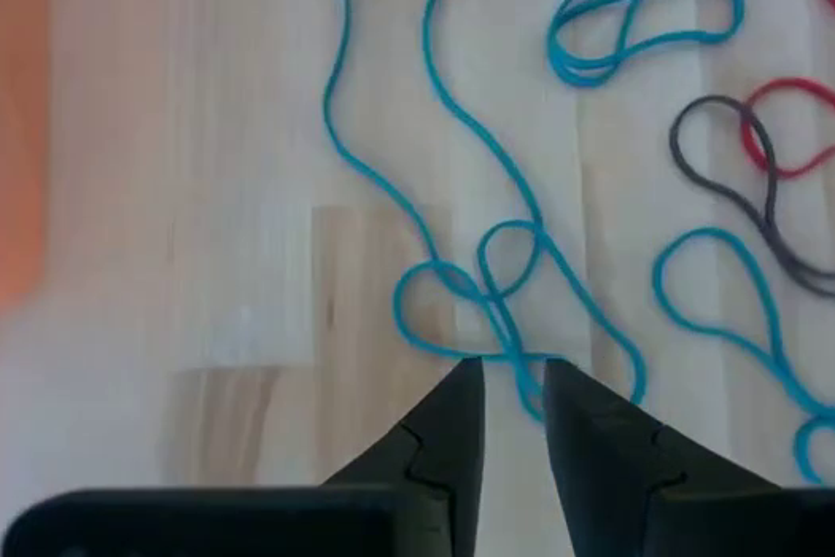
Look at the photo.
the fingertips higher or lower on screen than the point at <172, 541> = higher
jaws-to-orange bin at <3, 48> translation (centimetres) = 13.9 to the left, 7.0 up, 5.9 forward
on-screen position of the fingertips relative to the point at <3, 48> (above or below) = below
